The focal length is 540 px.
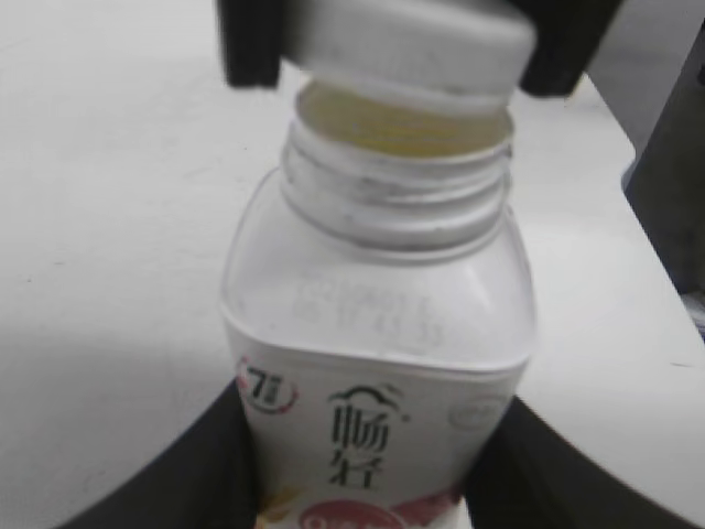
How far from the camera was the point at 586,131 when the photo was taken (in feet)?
1.137

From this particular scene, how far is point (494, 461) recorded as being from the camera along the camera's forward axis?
9.3cm

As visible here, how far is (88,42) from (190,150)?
0.175m

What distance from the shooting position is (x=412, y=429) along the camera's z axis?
0.283 ft

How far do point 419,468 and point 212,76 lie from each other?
0.332 metres

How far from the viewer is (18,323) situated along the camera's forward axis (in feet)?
0.629

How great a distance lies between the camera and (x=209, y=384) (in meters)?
0.180

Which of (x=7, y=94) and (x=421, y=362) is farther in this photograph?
(x=7, y=94)

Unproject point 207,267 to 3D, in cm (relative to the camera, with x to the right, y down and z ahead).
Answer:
(-6.0, 0.9, 22.3)

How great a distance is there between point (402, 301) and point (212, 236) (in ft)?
0.568

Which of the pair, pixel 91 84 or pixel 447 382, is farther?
pixel 91 84

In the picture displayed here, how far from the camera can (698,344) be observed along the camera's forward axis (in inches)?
8.29

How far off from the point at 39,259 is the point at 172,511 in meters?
0.182

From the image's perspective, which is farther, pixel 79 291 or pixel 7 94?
pixel 7 94

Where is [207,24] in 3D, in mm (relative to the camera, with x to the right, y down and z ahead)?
(-117, -180, 442)

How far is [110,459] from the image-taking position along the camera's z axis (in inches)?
6.14

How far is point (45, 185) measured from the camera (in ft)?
0.843
